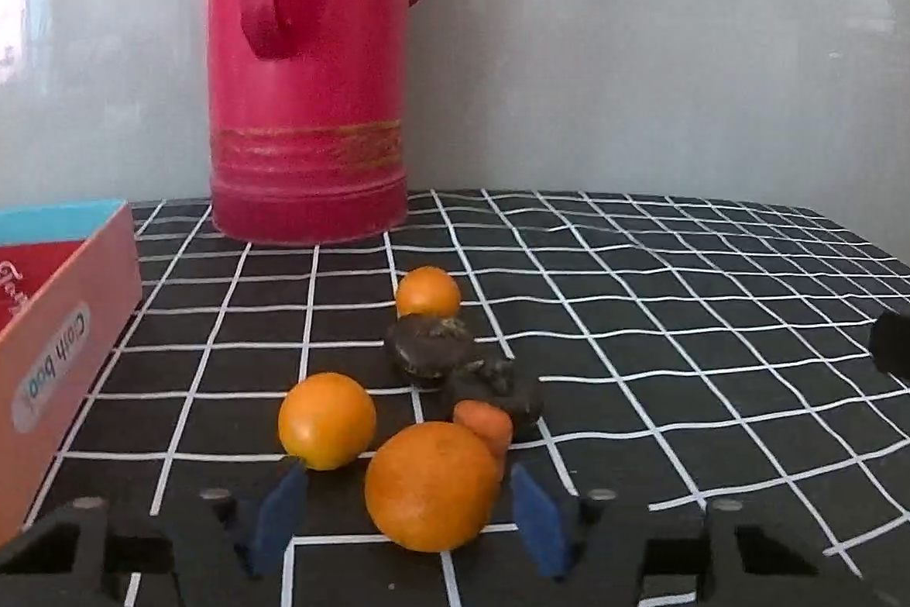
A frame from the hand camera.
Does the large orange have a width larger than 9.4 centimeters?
No

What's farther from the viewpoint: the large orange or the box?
box

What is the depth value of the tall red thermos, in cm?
32.2

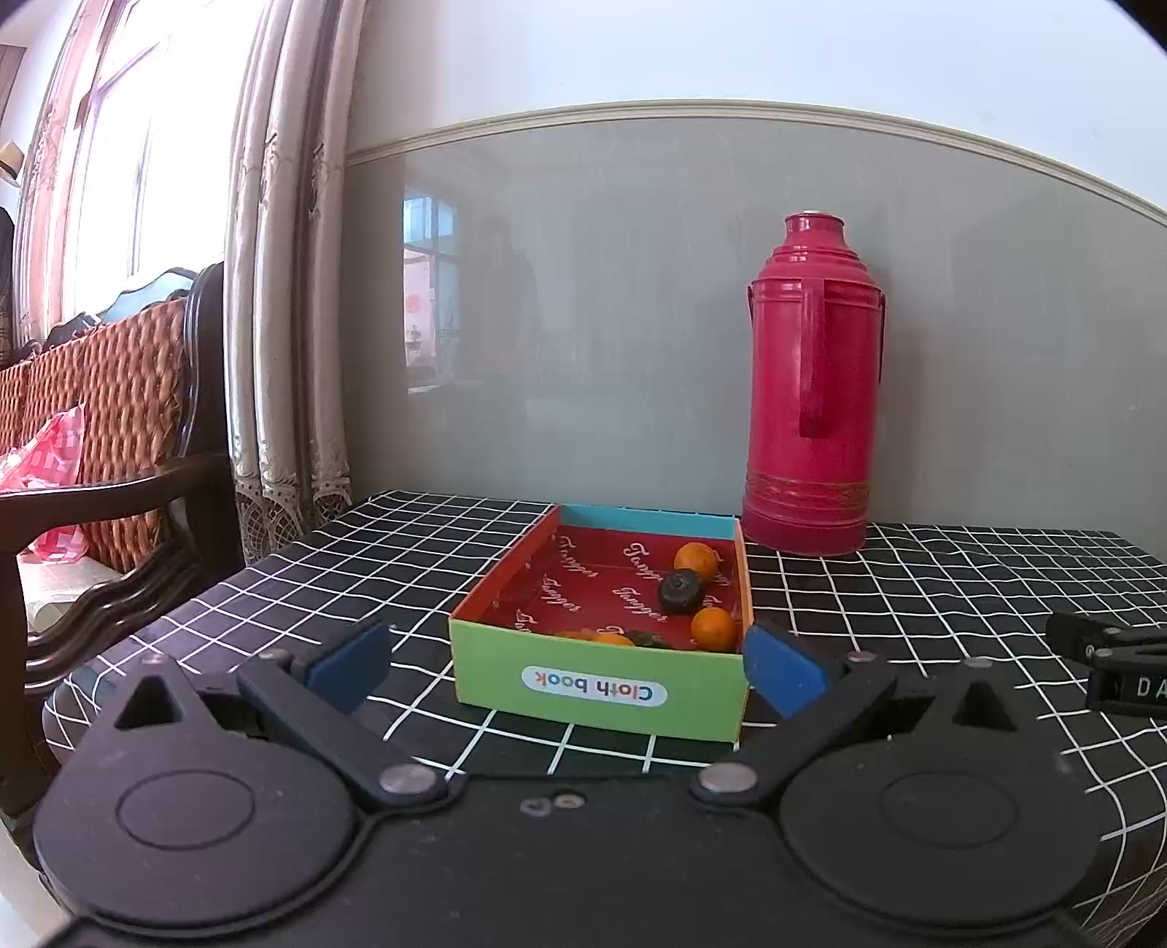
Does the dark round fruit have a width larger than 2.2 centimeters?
Yes

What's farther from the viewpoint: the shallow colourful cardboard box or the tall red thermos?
tall red thermos

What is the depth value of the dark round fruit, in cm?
41.7

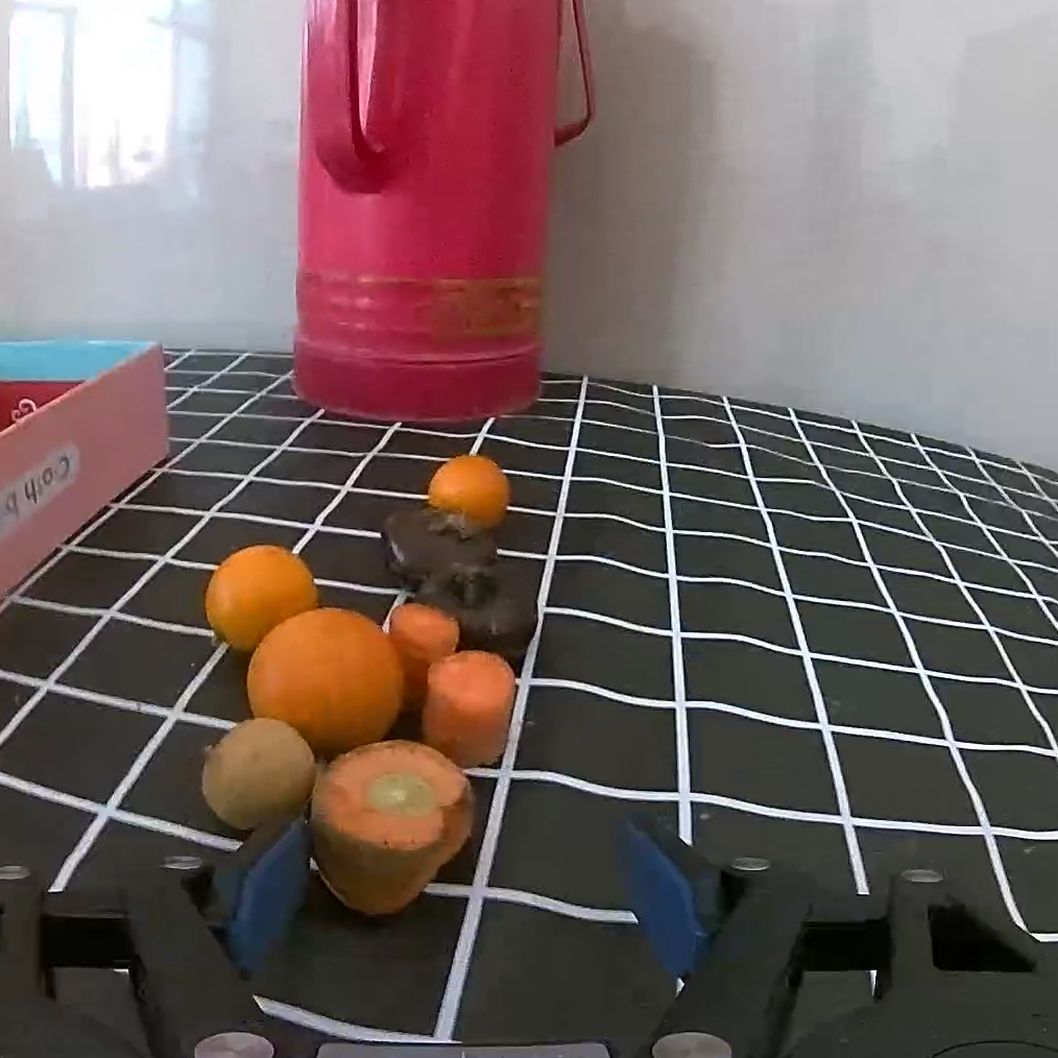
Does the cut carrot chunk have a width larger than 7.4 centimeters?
No

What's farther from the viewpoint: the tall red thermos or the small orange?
tall red thermos

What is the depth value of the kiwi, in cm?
16.7

